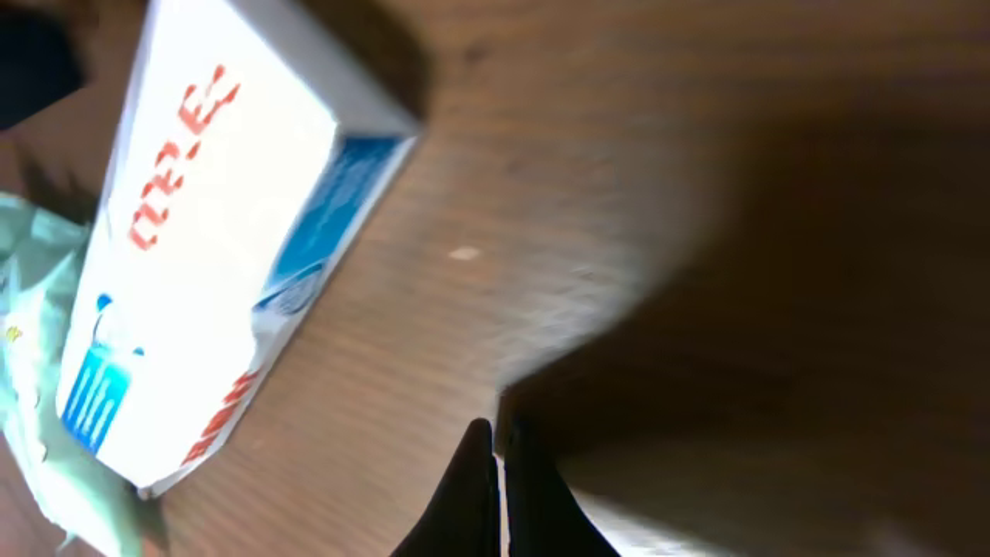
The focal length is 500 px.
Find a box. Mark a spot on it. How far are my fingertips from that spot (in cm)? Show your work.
Where the fingertips would meet: at (489, 460), depth ≈ 9.5 cm
Box: at (217, 232), depth ≈ 9.2 cm
Forward = object depth - fingertip depth = 9.2 - 9.5 = -0.3 cm
Right of the fingertips ≈ -5.0 cm
Down from the fingertips ≈ -4.3 cm
Distance = √(forward² + right² + down²) = √((-0.3)² + (-5.0)² + (-4.3)²) = 6.6 cm
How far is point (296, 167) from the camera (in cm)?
8.1
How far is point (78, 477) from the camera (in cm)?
16.2
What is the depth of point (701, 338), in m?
0.08
